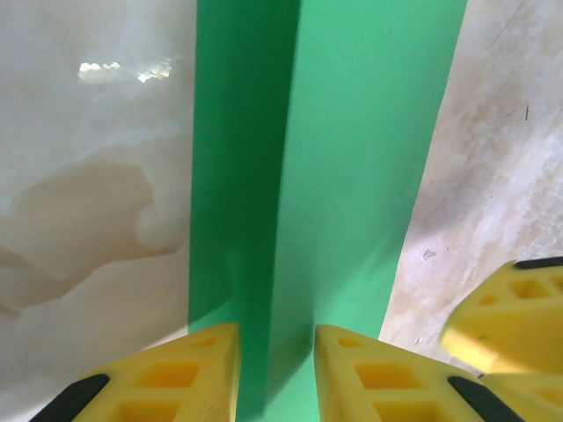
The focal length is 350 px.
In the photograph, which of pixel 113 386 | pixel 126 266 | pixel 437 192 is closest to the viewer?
pixel 113 386

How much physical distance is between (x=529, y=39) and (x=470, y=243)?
110mm

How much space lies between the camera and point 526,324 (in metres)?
0.10

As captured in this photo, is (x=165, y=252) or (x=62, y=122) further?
(x=165, y=252)

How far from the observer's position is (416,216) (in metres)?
0.15

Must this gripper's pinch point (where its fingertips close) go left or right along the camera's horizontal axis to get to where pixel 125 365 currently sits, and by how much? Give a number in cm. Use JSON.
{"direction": "left", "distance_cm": 3.0}

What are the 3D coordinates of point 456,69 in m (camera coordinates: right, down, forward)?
(0.069, -0.055, 0.131)

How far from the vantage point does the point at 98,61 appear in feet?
0.20

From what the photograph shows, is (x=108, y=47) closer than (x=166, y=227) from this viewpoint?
Yes

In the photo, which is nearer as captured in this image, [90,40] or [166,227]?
[90,40]

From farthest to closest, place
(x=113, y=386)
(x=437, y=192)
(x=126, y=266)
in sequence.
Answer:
(x=437, y=192), (x=126, y=266), (x=113, y=386)

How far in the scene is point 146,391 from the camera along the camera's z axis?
5.9 centimetres

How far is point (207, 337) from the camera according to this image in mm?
81

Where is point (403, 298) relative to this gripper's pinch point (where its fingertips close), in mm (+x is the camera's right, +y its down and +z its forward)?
(65, 9, 84)

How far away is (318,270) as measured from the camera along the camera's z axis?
94 millimetres

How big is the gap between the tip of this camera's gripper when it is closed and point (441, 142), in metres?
0.11

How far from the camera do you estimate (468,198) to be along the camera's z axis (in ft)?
0.59

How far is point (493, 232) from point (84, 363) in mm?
236

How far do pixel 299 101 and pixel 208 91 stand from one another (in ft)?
0.07

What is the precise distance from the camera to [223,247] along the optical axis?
0.08 metres

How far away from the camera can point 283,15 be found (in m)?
0.06

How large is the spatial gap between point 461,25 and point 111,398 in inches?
5.92

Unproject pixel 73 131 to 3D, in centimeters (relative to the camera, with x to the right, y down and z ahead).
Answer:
(-3.8, -1.6, 6.4)

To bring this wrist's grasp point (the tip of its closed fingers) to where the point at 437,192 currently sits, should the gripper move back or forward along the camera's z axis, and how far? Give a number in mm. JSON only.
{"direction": "forward", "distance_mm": 64}

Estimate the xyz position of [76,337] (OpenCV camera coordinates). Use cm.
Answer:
(-4.7, 2.9, 8.0)

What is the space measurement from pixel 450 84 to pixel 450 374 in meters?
0.11

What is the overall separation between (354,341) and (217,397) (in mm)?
33
